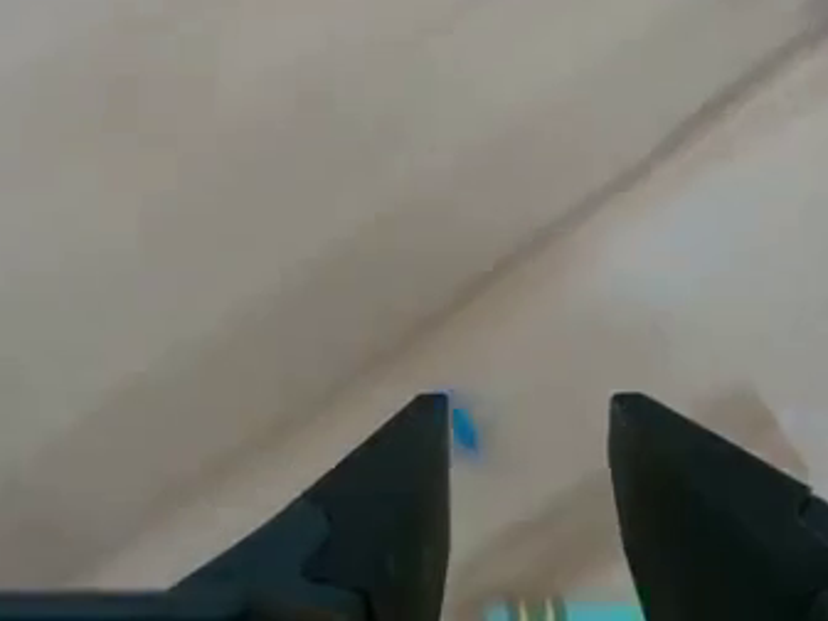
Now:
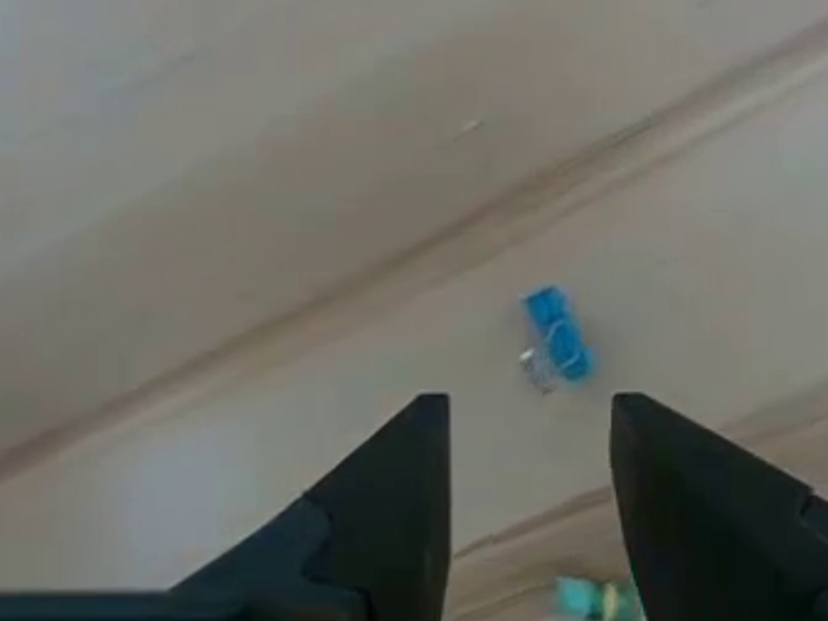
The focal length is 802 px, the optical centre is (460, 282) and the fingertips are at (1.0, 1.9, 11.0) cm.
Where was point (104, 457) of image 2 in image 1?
[131, 564]
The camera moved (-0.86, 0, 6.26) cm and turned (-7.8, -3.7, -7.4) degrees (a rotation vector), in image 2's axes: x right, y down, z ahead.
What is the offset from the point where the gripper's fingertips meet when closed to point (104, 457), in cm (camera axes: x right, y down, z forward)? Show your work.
Same point in image 1: (131, 564)
Lens distortion: small
Without the rotation = (131, 564) rotated by (7.8, 3.7, 7.4) degrees = (175, 403)
Parallax in x = 175 − 104 = 71 px
Pixels from centre = 175 − 460 = -285 px
Depth = (focal length × move right − pixels from centre × move ahead) ÷ parallax = (802 × (-0.86) − (-285) × 6.26) ÷ 71 = (-689.72 − (-1784.1)) ÷ 71 = 1094.38 ÷ 71 = 15.4 cm
Right of the camera = (x − centre x) × depth ÷ focal length = (104 − 460) × 15.4 ÷ 802 = -6.8 cm
Down from the camera = (y − centre y) × depth ÷ focal length = (457 − 282) × 15.4 ÷ 802 = 3.4 cm
Offset = (right, down, depth) − fingertips = (-6.8, 3.4, 15.4) − (1.0, 1.9, 11.0) = (-7.8, 1.5, 4.4) cm
Would the fingertips close on that exact spot? no
